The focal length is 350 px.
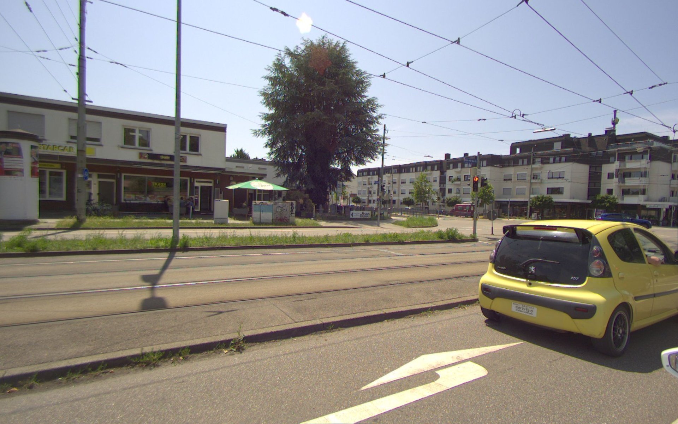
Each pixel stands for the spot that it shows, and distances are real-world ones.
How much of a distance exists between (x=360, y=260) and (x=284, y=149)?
1159 inches

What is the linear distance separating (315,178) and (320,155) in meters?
2.52

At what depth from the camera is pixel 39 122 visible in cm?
2138

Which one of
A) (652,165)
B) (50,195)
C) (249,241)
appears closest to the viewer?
(249,241)

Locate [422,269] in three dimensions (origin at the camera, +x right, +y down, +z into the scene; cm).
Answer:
(193, 126, 832)

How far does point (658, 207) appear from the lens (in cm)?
5818

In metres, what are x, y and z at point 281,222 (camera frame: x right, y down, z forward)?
(-3.92, 0.48, 22.81)

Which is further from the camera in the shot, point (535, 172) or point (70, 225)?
point (535, 172)

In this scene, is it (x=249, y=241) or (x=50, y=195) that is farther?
(x=50, y=195)

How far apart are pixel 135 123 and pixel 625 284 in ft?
89.6

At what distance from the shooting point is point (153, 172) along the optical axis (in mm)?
26338

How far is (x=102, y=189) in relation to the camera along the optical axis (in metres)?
25.5

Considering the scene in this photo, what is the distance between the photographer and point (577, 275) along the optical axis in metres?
3.93

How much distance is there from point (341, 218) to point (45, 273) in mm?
22932

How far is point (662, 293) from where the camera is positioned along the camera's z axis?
4.53 m

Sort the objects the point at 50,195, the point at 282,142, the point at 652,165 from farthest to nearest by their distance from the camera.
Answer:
1. the point at 652,165
2. the point at 282,142
3. the point at 50,195

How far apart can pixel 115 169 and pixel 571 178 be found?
226 ft

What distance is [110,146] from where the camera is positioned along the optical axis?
2322 cm

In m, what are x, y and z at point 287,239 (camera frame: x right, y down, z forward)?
(-1.85, 0.79, 11.81)

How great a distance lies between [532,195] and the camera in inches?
2462

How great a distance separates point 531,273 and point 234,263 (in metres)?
6.16

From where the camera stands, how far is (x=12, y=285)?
5.53 m

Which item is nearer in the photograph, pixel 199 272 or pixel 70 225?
pixel 199 272
